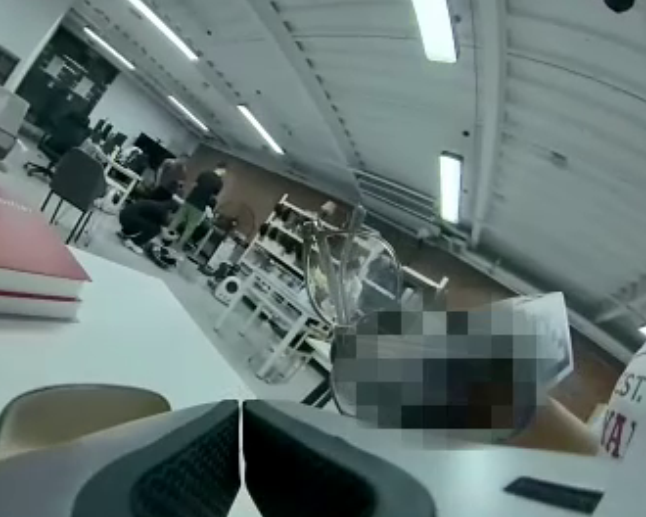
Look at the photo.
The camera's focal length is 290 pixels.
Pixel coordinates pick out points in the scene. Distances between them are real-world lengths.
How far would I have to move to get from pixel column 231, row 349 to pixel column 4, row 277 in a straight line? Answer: About 102.9in
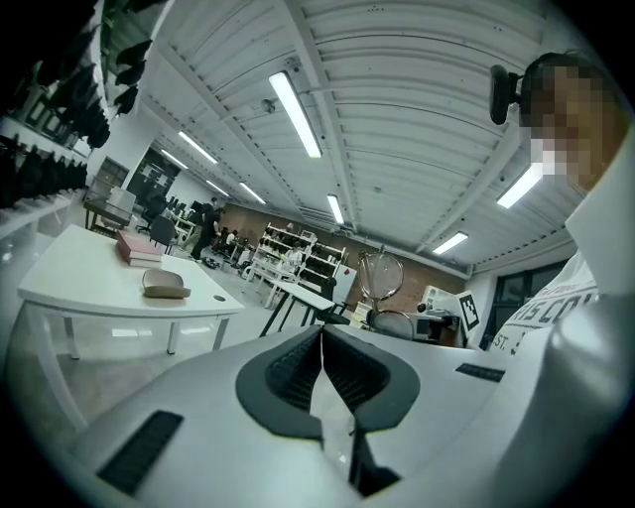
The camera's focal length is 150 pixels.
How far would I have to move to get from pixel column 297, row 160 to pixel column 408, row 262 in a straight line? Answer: About 156.3in
